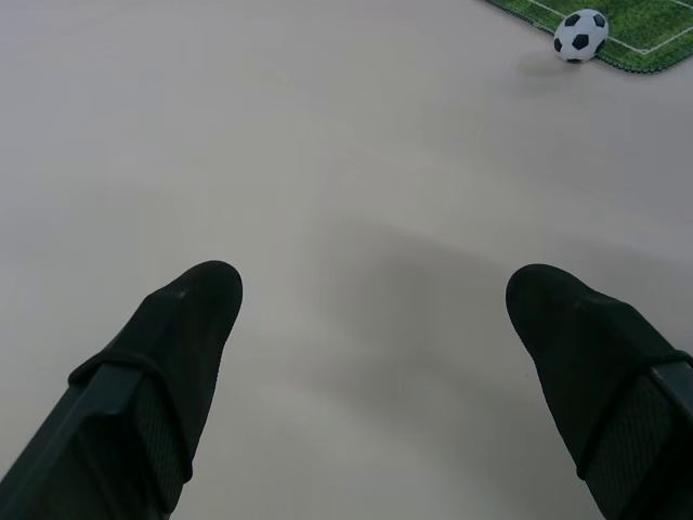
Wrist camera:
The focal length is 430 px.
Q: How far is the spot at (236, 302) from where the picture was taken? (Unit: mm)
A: Roughly 100mm
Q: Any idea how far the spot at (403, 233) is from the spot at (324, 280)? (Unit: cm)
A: Roughly 3.4cm
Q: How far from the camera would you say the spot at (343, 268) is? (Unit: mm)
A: Roughly 151mm
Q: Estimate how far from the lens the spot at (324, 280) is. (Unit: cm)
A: Roughly 14.8cm
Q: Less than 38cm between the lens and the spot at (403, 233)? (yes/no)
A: Yes
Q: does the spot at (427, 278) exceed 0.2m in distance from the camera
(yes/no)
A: No
